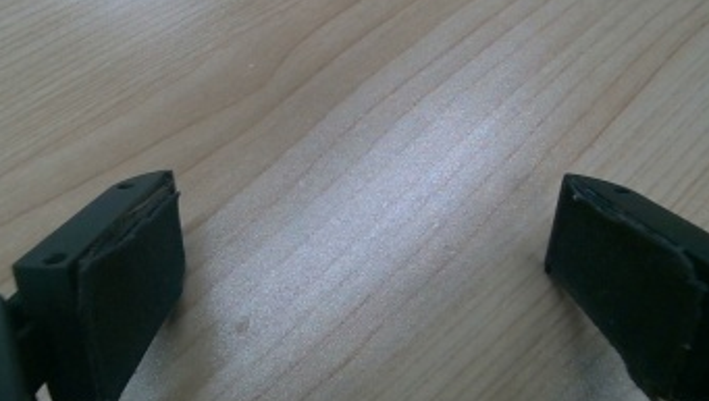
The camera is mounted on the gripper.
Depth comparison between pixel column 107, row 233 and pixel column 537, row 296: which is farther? Pixel column 537, row 296.
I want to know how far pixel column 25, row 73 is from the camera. 12.0 centimeters.
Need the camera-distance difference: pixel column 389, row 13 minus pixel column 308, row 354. 4.2 centimeters.
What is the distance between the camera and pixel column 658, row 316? 6.8 centimeters.
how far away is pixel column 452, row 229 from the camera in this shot 10.8 centimeters.
